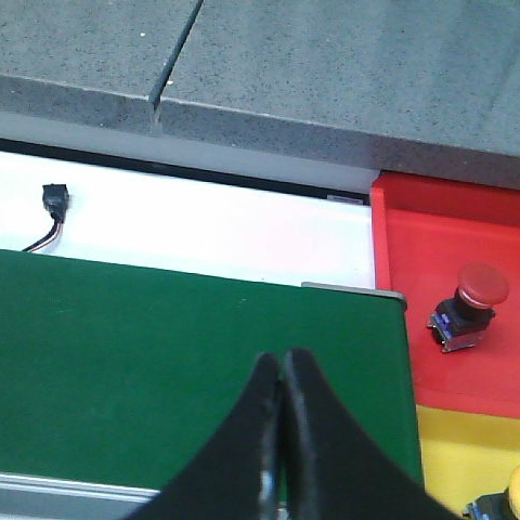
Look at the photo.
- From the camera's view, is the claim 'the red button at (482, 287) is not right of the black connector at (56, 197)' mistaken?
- yes
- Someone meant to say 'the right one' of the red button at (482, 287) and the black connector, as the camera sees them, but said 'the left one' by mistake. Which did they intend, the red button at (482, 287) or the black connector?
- the red button
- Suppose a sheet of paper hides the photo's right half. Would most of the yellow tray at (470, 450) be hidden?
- yes
